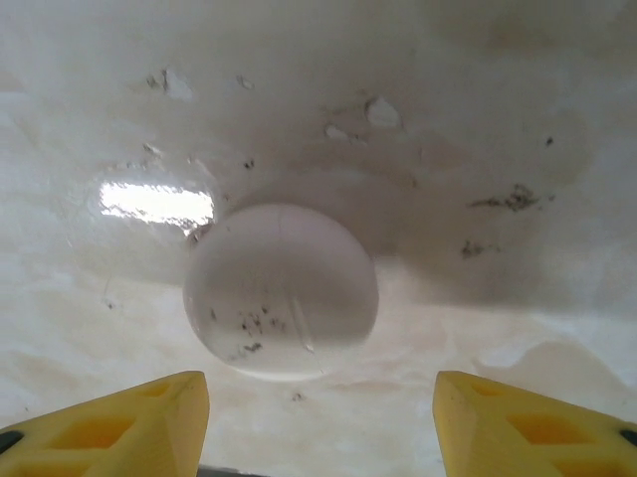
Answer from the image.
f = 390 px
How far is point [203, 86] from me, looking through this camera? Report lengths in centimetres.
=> Point [203, 86] sits about 8.9 centimetres away.
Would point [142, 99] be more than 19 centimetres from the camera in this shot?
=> no
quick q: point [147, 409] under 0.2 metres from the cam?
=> yes
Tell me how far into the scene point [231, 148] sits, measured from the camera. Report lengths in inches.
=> 3.8 inches or so.
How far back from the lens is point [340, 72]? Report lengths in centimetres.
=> 8.6 centimetres.
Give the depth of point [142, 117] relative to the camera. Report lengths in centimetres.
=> It's roughly 9.4 centimetres from the lens.
